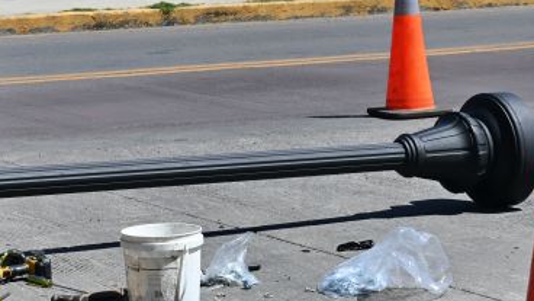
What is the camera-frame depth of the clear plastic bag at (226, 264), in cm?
644.5
